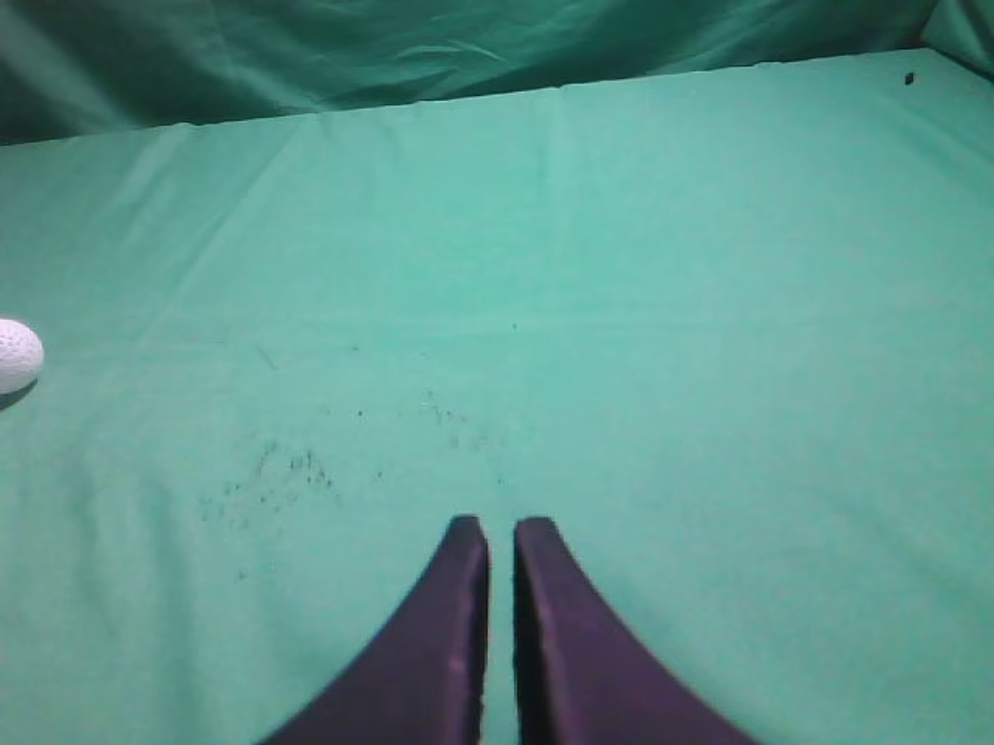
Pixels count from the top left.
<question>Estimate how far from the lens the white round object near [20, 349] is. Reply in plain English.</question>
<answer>The depth is 15.8 inches.</answer>
